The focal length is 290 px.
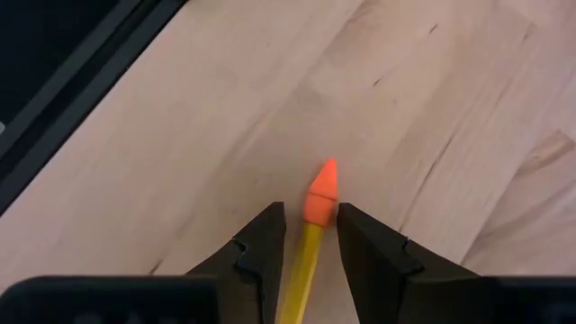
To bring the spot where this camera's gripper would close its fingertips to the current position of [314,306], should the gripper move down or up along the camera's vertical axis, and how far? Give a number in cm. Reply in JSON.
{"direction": "down", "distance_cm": 3.1}

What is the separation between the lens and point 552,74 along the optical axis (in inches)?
4.57

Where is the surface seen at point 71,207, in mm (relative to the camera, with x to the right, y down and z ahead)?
(-74, 15, 101)

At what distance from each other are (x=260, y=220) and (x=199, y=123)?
0.044m

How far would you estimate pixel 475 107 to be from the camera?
4.45 inches

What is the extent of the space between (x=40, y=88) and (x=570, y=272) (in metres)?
0.206

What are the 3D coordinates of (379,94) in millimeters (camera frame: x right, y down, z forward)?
(36, -26, 111)

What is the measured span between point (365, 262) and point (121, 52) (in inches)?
4.33

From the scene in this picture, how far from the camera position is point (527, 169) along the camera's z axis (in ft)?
0.367

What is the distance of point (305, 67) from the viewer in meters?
0.110

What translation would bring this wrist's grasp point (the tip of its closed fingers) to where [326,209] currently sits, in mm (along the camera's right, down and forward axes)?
(4, -2, -6)

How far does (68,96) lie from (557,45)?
0.190 m

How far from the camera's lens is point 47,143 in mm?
102

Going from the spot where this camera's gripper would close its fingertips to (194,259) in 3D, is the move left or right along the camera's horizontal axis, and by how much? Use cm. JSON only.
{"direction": "left", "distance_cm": 4.2}

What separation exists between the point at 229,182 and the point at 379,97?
2.53 inches

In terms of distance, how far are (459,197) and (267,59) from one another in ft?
0.291

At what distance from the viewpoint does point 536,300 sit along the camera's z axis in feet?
0.117

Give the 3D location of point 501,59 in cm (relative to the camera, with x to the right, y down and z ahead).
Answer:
(8.6, -4.1, 11.6)

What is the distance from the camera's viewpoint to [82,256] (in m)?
0.100

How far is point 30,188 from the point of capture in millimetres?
101

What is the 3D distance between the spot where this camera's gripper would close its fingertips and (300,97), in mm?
43

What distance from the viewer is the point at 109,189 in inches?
4.02
